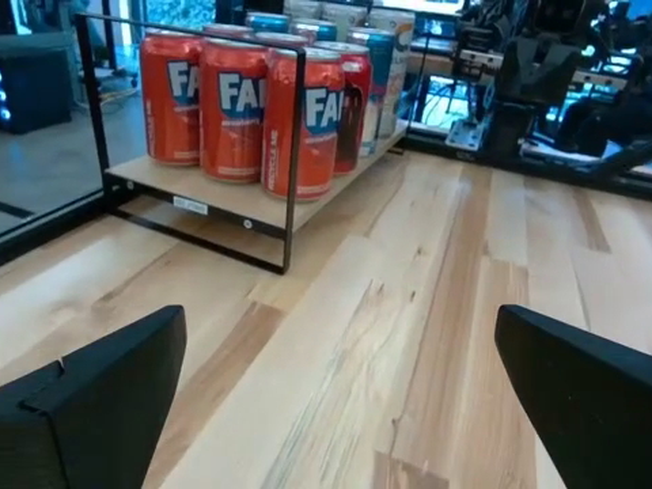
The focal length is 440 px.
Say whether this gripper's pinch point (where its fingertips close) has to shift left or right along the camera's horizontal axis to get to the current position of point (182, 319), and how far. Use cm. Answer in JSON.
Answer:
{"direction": "left", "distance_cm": 3.8}

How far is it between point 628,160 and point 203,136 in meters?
0.645

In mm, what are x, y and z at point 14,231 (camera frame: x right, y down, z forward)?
(-269, -11, 362)

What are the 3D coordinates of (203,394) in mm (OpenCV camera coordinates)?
(-77, 94, 269)

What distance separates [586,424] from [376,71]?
1.522 ft

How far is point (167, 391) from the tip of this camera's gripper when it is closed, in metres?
0.043

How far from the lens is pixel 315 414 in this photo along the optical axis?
268 mm

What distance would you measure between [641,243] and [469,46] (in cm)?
31.9

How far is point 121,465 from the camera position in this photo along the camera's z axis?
0.075 m

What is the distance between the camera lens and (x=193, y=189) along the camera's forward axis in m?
0.405

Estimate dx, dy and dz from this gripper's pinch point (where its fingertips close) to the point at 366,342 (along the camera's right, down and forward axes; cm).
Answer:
(2.6, 5.4, 22.2)

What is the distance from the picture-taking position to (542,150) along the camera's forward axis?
2.363ft

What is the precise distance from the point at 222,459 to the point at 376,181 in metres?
0.462

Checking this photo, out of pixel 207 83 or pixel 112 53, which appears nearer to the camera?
pixel 207 83

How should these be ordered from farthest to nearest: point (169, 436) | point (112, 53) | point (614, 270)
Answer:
point (112, 53), point (614, 270), point (169, 436)

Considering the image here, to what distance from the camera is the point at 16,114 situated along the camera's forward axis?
264.8cm

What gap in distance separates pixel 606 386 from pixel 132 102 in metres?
4.221

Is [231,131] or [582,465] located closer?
[582,465]

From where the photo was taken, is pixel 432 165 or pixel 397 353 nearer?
pixel 397 353

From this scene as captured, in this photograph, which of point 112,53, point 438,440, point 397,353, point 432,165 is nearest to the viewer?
point 438,440

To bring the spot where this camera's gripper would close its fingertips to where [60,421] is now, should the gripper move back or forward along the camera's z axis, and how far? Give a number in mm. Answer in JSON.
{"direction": "back", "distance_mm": 52}

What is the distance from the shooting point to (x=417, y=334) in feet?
1.139

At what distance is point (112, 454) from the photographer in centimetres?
7.1

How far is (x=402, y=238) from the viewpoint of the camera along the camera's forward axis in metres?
0.484

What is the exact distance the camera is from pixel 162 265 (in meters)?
0.383

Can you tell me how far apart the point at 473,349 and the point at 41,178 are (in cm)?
247.5

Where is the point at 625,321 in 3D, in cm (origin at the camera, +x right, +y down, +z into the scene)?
(26.6, 6.8, 40.3)
